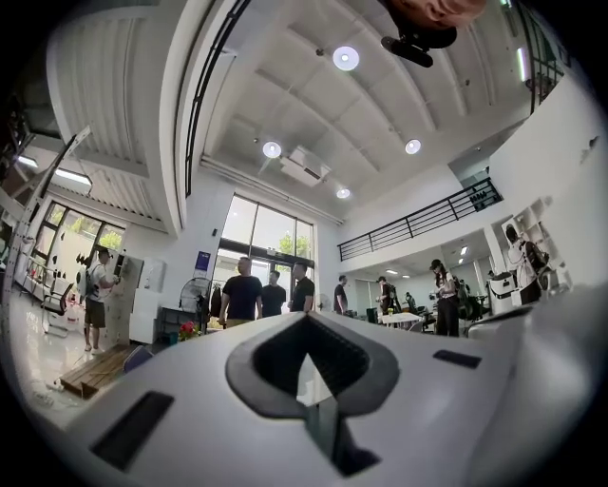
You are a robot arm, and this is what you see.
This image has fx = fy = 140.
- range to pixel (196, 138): 2.25 m.
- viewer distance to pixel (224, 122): 2.93 m.
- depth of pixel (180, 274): 2.59 m.
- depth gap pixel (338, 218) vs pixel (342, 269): 0.98 m.
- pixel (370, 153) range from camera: 4.56 m.
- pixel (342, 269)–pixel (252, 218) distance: 4.05 m.
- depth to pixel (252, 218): 4.51 m.
